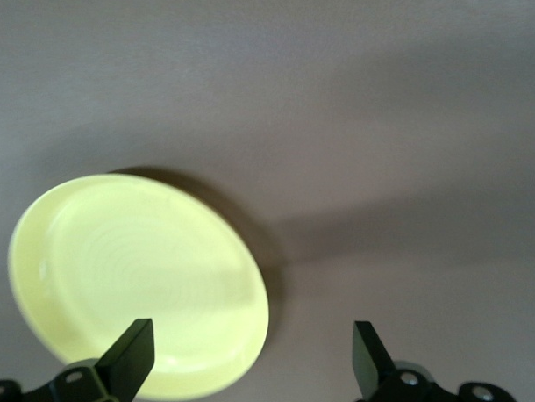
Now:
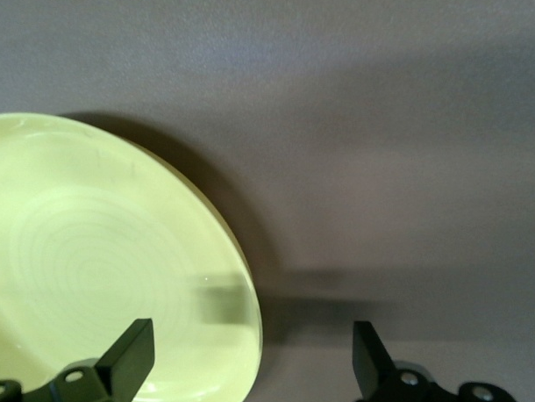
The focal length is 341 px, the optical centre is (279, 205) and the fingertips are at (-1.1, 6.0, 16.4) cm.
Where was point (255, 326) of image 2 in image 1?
[263, 302]
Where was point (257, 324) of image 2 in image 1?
[264, 300]
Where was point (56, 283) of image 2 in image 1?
[114, 288]
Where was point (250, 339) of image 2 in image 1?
[260, 311]
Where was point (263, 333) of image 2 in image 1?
[269, 306]
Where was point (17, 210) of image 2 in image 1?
[84, 239]
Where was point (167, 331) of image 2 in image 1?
[199, 312]
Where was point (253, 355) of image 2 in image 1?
[263, 322]
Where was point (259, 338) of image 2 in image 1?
[266, 310]
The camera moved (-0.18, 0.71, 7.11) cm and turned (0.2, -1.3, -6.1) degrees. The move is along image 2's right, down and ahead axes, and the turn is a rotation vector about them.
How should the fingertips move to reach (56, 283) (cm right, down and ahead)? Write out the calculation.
Same point in image 1: (114, 288)
Lens distortion: small
Without the rotation = (114, 288) rotated by (-0.2, 1.3, 6.1) degrees = (115, 271)
Shift in x = 115 - 56 = 59 px
Pixels from centre = 115 - 279 = -164 px
Depth = (focal length * move right - pixels from centre * move ahead) / shift = (341 * (-0.18) - (-164) * 7.11) / 59 = (-61.38 - (-1166.04)) / 59 = 1104.66 / 59 = 18.7 cm
Right of the camera: about -12.4 cm
Down from the camera: about 4.4 cm
Offset = (right, down, depth) - fingertips = (-12.4, 4.4, 18.7) - (-1.1, 6.0, 16.4) = (-11.3, -1.6, 2.3) cm
Between the fingers? no
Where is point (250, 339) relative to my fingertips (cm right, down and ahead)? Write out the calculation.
Same point in image 1: (260, 311)
Lens distortion: small
Without the rotation = (260, 311) rotated by (-0.2, 1.3, 6.1) degrees = (257, 310)
Shift in y = 310 - 339 = -29 px
Pixels from centre = 310 - 205 = 105 px
Depth = (focal length * move down - pixels from centre * move ahead) / shift = (341 * 0.71 - 105 * 7.11) / (-29) = (242.11 - 746.55) / (-29) = -504.44 / (-29) = 17.4 cm
Right of the camera = (x - centre x) * depth / focal length = (250 - 279) * 17.4 / 341 = -1.5 cm
Down from the camera = (y - centre y) * depth / focal length = (339 - 205) * 17.4 / 341 = 6.8 cm
Offset = (right, down, depth) - fingertips = (-1.5, 6.8, 17.4) - (-1.1, 6.0, 16.4) = (-0.4, 0.8, 1.0) cm
Between the fingers? maybe
